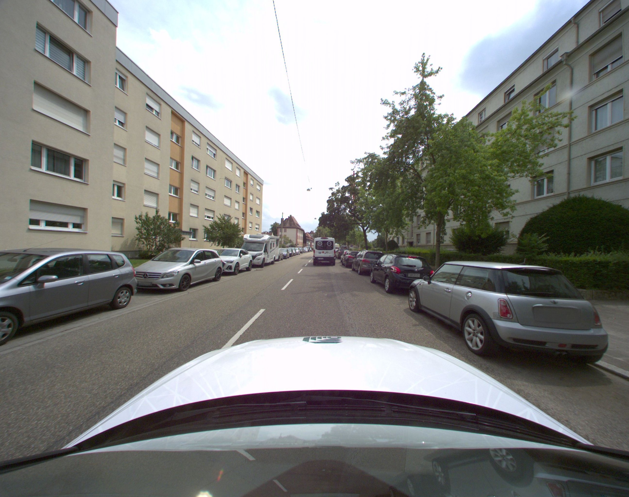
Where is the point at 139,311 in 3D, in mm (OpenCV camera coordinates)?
(-4436, 1577, 5817)

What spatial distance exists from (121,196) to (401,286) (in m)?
21.7

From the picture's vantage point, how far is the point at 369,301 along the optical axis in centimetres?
680

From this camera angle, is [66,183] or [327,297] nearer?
[327,297]

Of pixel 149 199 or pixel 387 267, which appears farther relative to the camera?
pixel 149 199

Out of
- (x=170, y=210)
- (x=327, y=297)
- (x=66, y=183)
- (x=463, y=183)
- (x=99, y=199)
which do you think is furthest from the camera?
(x=170, y=210)

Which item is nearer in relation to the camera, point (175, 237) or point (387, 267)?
point (387, 267)

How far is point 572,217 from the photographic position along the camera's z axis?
930 cm

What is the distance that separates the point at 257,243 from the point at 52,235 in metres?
13.0

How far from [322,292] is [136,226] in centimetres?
1905

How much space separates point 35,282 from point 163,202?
2155cm

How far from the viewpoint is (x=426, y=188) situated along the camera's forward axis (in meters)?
12.2

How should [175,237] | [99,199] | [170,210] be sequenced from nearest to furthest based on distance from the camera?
1. [99,199]
2. [175,237]
3. [170,210]

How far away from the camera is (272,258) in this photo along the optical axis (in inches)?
868

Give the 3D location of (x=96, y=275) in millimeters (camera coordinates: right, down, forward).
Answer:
(-5121, 652, 5423)

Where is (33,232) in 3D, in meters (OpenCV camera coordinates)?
(-13.45, -0.70, 11.08)

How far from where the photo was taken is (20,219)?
1065 centimetres

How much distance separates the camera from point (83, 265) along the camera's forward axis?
5.50 meters

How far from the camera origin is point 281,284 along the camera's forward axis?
10.1 meters

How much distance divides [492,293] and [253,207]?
47.2 meters

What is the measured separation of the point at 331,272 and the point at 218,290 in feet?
24.5

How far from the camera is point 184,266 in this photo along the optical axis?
8827 millimetres

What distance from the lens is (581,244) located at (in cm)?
885
